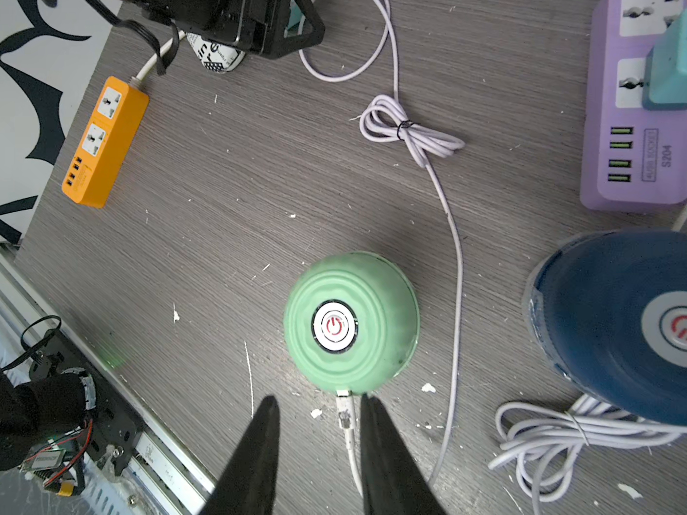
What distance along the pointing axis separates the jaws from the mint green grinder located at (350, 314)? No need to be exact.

Estimated 3 in.

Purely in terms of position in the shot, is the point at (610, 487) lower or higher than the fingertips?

The point at (610, 487) is lower in the shot.

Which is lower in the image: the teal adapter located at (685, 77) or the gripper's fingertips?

In the image, the gripper's fingertips appear lower than the teal adapter located at (685, 77).

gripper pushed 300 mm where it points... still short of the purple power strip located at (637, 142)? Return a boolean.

False

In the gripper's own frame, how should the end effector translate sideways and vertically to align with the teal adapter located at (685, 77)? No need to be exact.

Move the gripper 8 in to the right and 3 in up.

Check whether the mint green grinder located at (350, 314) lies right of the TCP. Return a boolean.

True

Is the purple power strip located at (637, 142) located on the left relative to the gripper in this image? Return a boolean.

False

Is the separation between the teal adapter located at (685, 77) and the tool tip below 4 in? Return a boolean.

False

